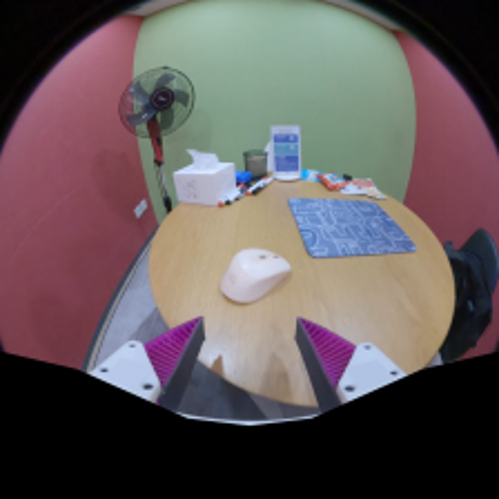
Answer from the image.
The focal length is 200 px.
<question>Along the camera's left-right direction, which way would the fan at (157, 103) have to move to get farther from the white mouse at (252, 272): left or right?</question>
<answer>left</answer>
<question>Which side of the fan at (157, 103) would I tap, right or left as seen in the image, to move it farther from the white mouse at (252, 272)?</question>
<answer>right</answer>
